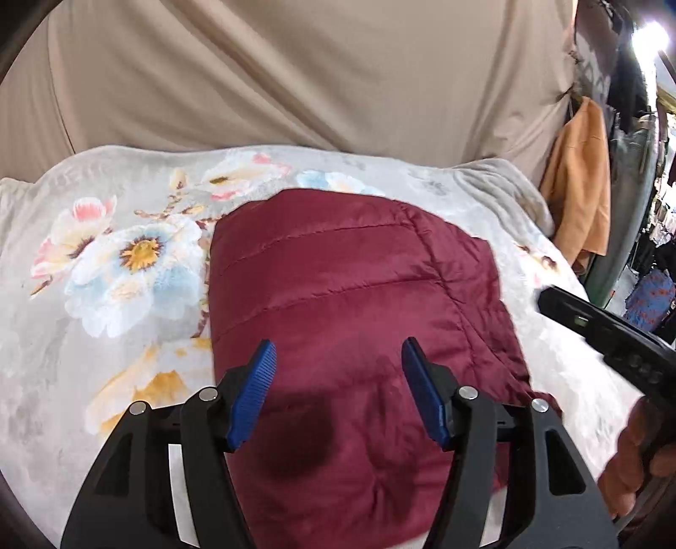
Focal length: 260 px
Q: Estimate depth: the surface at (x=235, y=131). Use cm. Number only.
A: 43.3
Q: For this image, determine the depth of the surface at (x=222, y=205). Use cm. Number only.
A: 34.9
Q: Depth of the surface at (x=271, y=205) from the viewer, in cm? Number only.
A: 22.3
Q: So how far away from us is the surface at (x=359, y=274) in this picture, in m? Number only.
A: 0.179
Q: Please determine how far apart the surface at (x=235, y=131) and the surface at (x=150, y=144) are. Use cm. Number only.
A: 18.7
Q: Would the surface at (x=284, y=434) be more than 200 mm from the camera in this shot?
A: No.
